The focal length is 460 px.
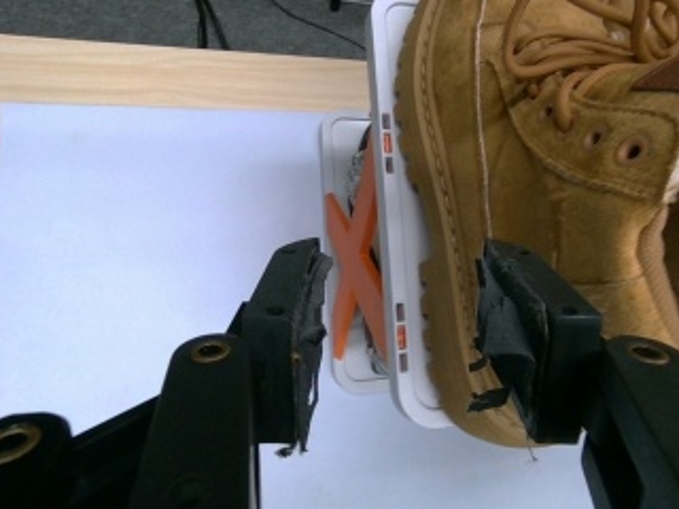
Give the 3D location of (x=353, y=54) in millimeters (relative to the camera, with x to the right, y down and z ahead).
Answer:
(37, -527, 1207)

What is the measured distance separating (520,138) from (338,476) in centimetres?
32.3

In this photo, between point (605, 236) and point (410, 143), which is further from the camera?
point (410, 143)

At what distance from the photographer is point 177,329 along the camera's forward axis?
38.4cm

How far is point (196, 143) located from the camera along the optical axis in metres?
0.415

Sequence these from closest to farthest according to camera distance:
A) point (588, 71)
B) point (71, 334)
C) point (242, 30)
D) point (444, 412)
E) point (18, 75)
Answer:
point (588, 71) → point (444, 412) → point (71, 334) → point (18, 75) → point (242, 30)

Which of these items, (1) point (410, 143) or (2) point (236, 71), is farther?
(2) point (236, 71)

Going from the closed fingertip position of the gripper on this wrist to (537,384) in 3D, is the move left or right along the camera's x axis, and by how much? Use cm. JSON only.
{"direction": "right", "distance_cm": 1.8}

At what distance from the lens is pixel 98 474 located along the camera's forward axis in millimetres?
65

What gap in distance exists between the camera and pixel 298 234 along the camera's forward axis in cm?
41.8

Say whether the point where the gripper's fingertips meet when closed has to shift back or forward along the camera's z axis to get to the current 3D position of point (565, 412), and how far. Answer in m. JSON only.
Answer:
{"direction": "back", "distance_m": 0.034}

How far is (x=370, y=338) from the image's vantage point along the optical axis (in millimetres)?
406

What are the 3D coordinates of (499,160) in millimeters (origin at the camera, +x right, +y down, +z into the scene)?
(68, -40, 191)

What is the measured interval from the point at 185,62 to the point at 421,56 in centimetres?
27.2

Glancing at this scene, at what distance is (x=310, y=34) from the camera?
3.906ft

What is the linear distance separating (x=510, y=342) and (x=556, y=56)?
151mm

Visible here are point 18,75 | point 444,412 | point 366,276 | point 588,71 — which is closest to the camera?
point 588,71

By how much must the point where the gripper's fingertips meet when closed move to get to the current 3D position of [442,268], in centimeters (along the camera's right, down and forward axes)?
(3.5, 0.5, 11.5)

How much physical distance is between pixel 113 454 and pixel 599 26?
241 millimetres

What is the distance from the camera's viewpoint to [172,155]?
408 mm

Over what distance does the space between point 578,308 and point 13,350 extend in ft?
1.346

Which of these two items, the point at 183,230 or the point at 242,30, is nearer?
the point at 183,230

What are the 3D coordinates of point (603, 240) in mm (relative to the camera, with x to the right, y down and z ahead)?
(76, -4, 128)

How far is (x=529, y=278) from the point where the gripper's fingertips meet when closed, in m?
0.033

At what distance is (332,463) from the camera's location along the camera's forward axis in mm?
391

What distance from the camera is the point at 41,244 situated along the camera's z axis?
377mm
